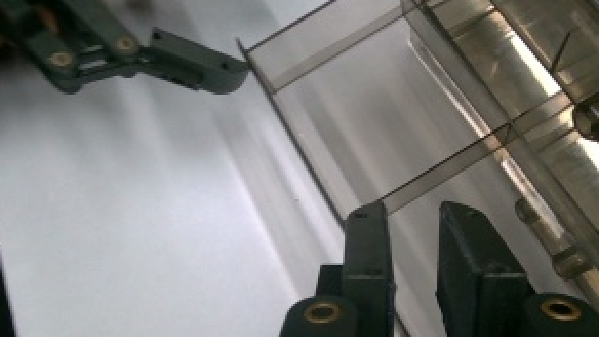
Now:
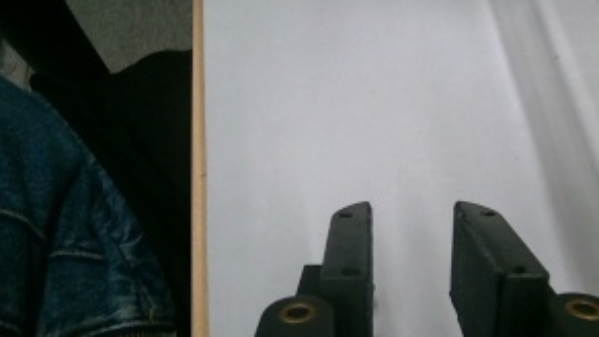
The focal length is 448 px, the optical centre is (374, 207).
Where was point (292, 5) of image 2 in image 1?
[75, 216]
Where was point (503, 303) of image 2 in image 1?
on the gripper
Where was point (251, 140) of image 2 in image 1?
out of view
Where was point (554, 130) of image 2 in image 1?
[308, 265]
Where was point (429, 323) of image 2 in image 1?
out of view
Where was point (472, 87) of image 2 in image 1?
[237, 247]
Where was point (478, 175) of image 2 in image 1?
[256, 325]
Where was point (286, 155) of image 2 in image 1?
out of view
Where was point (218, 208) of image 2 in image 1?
out of view
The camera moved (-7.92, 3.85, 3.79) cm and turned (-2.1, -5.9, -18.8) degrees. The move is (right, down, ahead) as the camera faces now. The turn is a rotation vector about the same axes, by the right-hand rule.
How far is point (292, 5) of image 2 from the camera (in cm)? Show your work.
Match in image 1: (75, 216)
Lens distortion: small
Corrected for the turn = (75, 216) rotated by (2.1, 5.9, 18.8) degrees = (151, 116)
Shift in x = 151 − 292 = -141 px
Pixels from centre = 151 − 374 = -223 px
Depth = (focal length × move right − pixels from centre × move ahead) ÷ shift = (448 × (-7.92) − (-223) × 3.79) ÷ (-141) = (-3548.16 − (-845.17)) ÷ (-141) = -2702.99 ÷ (-141) = 19.2 cm
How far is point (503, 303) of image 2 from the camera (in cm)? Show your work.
Match in image 1: it moves with the camera, so can't triangulate
Depth ≈ 7.4 cm
